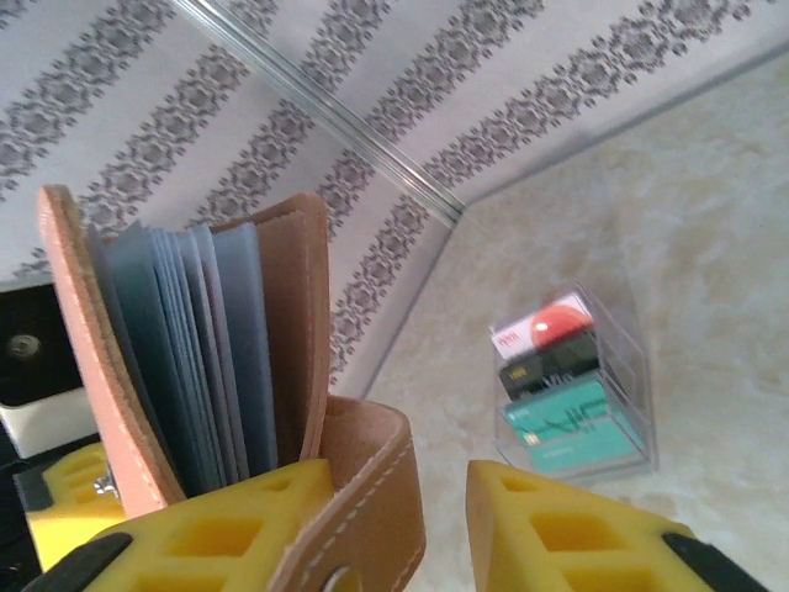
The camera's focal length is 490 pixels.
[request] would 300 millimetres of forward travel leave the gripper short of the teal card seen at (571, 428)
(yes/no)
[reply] no
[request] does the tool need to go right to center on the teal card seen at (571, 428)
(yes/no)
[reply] yes
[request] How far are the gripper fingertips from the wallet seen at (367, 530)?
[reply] The gap is 1.6 centimetres.
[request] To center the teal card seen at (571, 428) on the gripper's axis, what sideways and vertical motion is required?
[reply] You'd move 12.6 centimetres to the right and 16.0 centimetres down.
